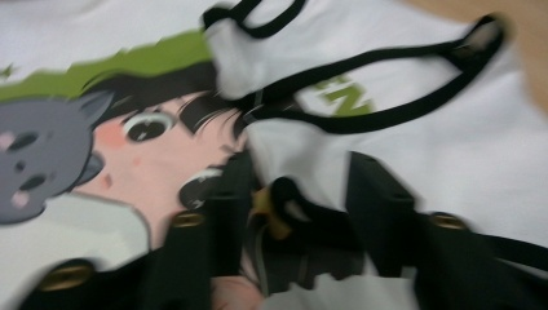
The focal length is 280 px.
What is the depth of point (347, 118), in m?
0.139
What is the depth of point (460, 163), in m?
0.132
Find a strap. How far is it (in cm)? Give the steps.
Position in the image: (471, 61)
Opposite edges: (282, 118), (493, 54)
Apparent span = √((493 − 282)² + (118 − 54)²) = 220 px
True span ≈ 11.5 cm
Distance from the camera = focal length × true span / apparent span = 280 × 11.5 / 220 = 14.6 cm
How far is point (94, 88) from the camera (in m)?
0.147
